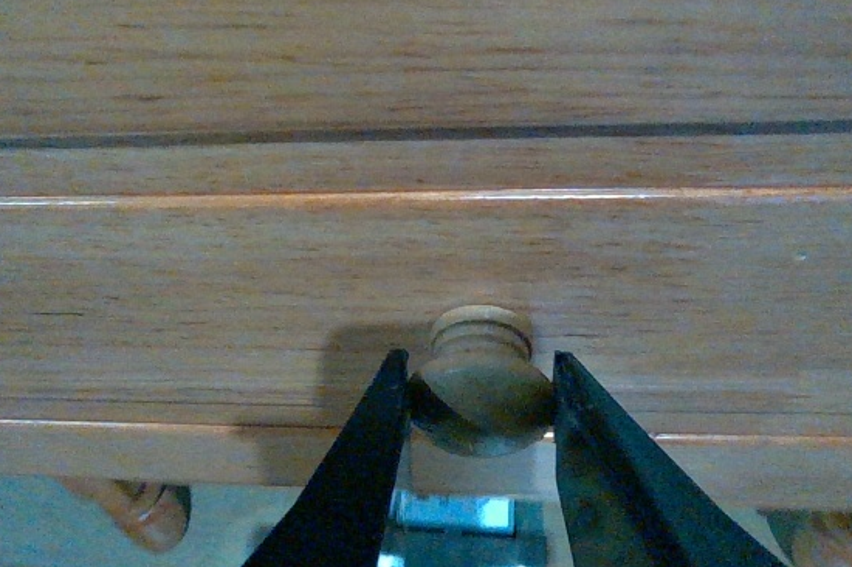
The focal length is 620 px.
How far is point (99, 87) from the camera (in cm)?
7.6
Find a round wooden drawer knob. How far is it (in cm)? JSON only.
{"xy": [482, 403], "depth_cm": 8.9}
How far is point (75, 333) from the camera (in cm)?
12.0
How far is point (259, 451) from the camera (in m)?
0.15
